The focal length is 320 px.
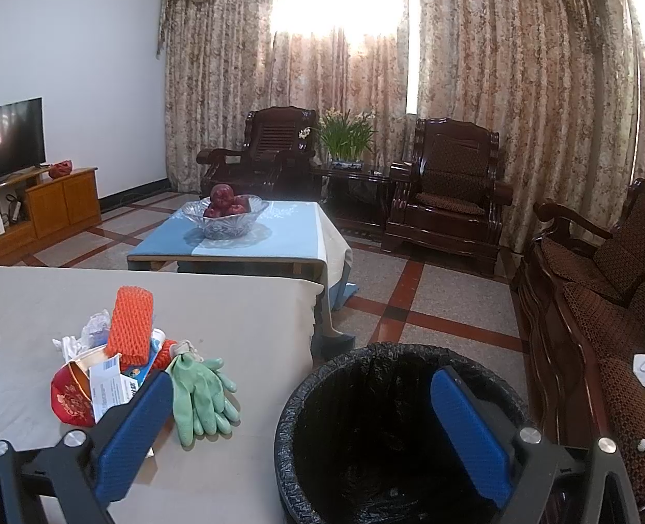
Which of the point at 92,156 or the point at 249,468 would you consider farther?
the point at 92,156

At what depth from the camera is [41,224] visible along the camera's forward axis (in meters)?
2.018

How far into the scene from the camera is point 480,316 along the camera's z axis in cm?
151.0

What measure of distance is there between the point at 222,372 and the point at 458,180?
2.412 metres

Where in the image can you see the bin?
(406,443)

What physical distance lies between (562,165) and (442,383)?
117.64 inches

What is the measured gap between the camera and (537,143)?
2118 millimetres

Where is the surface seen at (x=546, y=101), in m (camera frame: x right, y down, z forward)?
(1.922, -1.385, 1.943)

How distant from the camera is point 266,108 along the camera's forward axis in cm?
288.0

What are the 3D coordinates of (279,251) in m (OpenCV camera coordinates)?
(-0.116, -0.029, 0.852)

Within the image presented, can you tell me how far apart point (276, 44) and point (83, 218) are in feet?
8.551

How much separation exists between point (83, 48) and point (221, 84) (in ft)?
5.699

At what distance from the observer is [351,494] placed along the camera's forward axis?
0.405m

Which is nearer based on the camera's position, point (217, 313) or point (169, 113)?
point (217, 313)

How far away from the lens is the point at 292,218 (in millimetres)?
1125

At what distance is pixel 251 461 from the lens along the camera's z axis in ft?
1.002

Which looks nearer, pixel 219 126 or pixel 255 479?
pixel 255 479

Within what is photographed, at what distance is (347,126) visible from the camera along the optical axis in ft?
7.247
